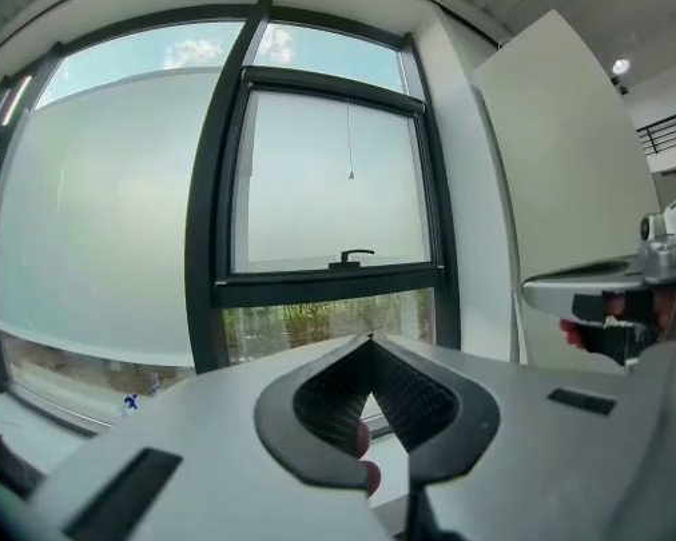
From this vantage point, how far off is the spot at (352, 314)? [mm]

796 mm

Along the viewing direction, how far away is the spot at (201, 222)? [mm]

539 mm

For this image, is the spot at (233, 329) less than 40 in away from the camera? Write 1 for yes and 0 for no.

1

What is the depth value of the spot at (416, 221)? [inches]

33.3 in

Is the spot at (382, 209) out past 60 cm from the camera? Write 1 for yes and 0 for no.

1

